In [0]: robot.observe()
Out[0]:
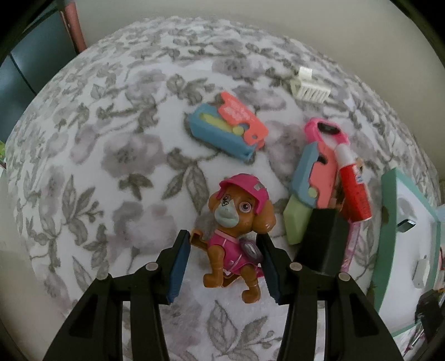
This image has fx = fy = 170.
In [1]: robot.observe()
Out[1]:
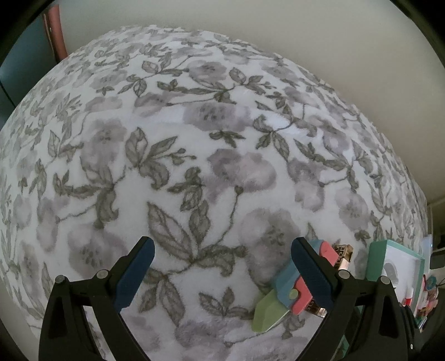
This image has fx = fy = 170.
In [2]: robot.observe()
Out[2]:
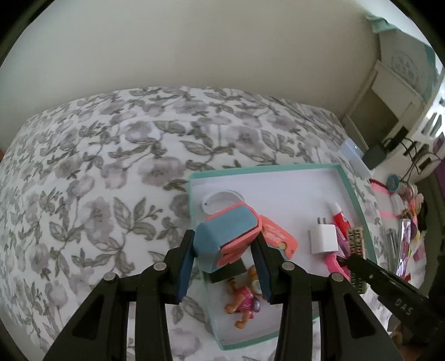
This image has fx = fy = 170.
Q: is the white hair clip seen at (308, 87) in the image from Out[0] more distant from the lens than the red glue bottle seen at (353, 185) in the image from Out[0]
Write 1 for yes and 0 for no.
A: 1
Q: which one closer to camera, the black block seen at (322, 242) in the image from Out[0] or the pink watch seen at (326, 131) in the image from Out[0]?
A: black block
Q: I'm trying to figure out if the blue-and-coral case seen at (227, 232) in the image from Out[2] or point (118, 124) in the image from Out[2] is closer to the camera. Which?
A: blue-and-coral case seen at (227, 232) in the image from Out[2]
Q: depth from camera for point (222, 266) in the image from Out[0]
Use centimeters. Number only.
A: 9.6
